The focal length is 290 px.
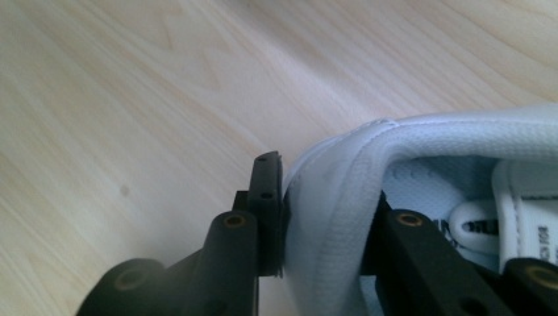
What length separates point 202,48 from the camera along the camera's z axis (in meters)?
0.17

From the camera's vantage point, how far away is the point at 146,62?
0.587 ft

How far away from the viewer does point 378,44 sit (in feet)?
0.52

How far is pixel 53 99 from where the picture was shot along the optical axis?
0.620 ft

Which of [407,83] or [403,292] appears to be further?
[407,83]

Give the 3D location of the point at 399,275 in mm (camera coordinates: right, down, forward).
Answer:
(27, 26, 63)

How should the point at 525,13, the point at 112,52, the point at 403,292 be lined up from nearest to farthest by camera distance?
the point at 403,292, the point at 525,13, the point at 112,52

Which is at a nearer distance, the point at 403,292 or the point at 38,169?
the point at 403,292

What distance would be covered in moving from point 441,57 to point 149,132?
17.4 cm

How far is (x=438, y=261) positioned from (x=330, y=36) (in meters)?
0.14

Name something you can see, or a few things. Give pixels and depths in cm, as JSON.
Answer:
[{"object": "sneaker", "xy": [461, 132], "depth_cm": 8.9}, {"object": "padded collar", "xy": [329, 217], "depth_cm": 7.8}]

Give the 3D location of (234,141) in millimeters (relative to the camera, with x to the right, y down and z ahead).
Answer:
(-26, -10, 169)

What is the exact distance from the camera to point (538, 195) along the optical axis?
0.368 ft

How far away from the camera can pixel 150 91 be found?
0.18 meters

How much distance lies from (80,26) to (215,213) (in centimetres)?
15.2

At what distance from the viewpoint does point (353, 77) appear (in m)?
0.16

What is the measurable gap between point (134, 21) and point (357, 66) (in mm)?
142

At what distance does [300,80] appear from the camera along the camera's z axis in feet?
0.54
